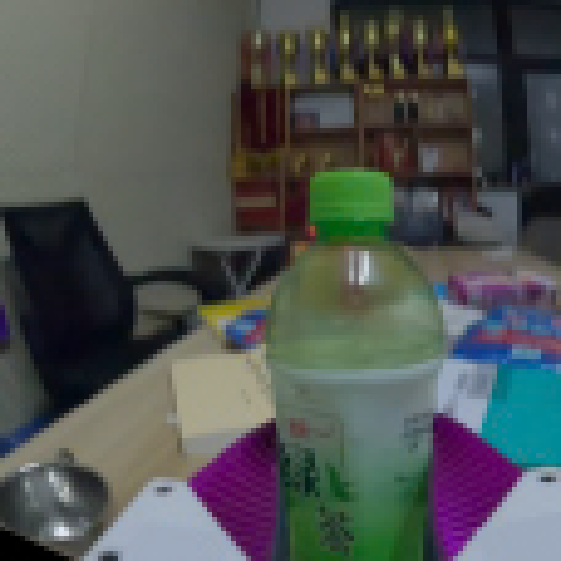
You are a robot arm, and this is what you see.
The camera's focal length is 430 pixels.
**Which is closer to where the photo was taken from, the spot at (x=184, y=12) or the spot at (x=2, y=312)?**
the spot at (x=2, y=312)

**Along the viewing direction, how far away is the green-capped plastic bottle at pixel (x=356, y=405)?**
10 cm

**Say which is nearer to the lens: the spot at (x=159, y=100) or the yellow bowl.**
no yellow bowl in view

